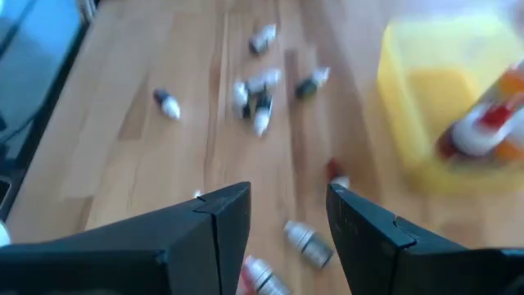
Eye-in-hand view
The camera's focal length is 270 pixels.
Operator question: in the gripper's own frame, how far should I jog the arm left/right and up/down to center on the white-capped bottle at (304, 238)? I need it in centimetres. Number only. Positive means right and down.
(2.3, 10.2)
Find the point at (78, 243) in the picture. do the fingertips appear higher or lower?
higher
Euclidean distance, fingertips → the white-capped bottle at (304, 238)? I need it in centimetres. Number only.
14.3
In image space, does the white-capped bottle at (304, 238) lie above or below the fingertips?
below
